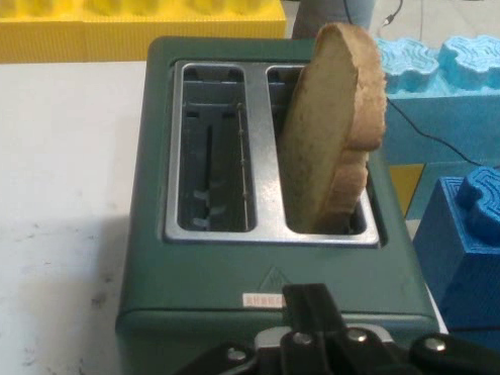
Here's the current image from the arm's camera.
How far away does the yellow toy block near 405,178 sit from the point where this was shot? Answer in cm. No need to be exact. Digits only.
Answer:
119
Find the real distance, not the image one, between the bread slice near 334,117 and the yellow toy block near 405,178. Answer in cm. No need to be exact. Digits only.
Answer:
97
